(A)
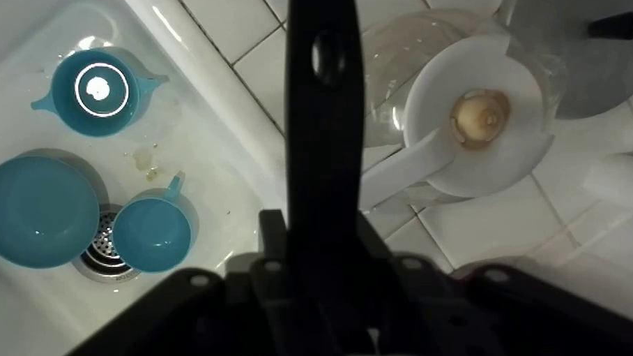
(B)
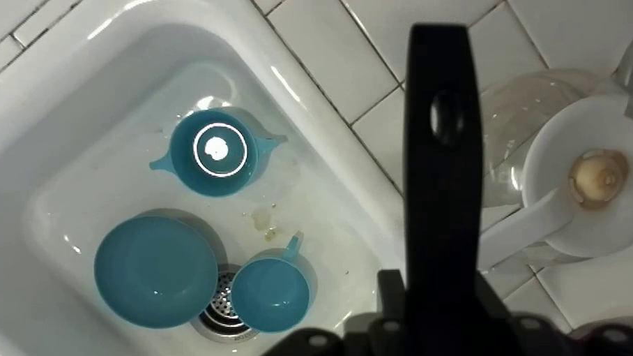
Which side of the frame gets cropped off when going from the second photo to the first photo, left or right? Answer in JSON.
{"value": "left"}
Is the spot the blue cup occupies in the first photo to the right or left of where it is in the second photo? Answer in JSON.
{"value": "left"}
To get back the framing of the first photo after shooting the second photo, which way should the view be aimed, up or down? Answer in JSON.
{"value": "down"}
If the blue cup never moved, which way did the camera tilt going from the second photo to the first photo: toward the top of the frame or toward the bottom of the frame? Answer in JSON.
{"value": "toward the bottom of the frame"}
